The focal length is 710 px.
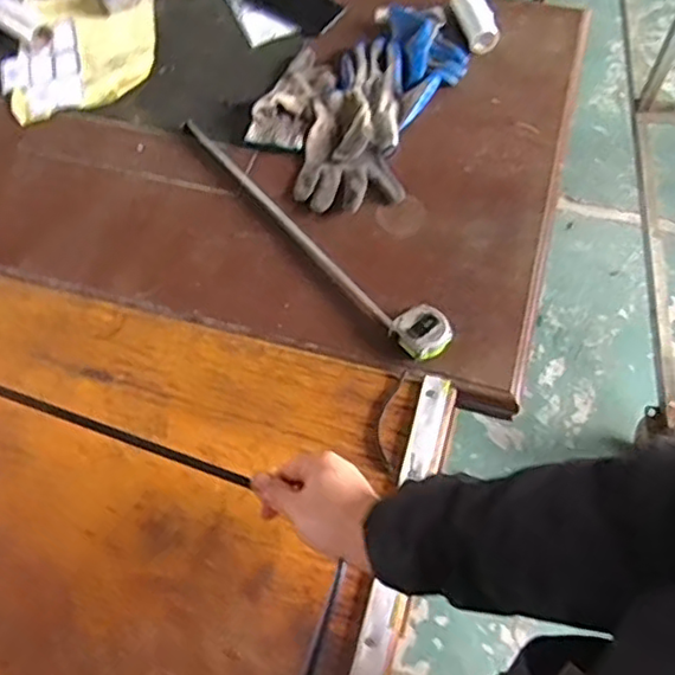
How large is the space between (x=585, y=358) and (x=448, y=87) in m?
0.85

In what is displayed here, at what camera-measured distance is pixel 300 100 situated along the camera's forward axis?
99.7 cm

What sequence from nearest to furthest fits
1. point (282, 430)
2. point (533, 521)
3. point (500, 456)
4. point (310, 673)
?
point (533, 521), point (310, 673), point (282, 430), point (500, 456)

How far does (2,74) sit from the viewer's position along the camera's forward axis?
106.9cm

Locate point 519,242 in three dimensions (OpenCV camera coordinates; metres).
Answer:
(0.228, -0.120, 0.893)

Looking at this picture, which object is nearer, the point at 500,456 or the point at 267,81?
the point at 267,81

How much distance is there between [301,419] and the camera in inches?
30.94

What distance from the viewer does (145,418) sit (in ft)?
2.61

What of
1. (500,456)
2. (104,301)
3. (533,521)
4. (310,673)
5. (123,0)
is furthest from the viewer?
(500,456)

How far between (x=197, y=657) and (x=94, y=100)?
30.49 inches

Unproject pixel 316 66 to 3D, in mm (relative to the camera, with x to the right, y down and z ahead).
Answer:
(-30, -393, 1033)

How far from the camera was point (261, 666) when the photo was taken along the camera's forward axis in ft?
2.22

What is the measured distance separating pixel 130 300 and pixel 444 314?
37.9 centimetres

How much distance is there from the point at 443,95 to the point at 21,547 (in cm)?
77.8

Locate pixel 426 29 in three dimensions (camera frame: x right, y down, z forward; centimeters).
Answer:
(13.2, -45.4, 104.7)

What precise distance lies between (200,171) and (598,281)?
1121mm

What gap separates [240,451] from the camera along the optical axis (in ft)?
2.53

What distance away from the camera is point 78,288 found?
0.87 m

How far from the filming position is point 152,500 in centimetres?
75.0

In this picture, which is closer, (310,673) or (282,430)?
(310,673)

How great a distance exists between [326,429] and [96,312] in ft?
1.04

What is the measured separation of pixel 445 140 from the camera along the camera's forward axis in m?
0.97

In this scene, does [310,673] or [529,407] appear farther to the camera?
[529,407]
